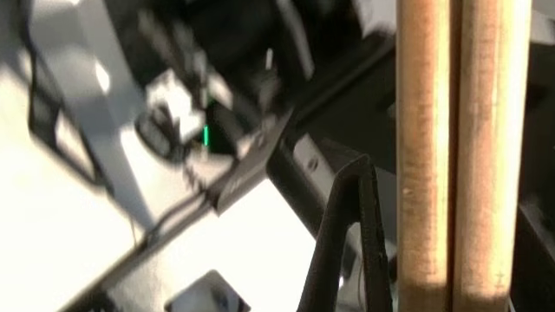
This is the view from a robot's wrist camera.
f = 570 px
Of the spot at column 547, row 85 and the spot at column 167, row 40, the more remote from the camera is the spot at column 167, row 40.
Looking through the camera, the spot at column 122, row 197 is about 804 millimeters away.
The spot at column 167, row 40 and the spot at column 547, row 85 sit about 503 millimeters from each other.
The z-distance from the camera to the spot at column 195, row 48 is 750 millimeters.
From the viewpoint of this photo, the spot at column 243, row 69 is 794 millimeters away.
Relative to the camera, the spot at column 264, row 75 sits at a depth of 810 millimeters.
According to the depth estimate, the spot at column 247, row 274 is 476 millimeters from the camera.
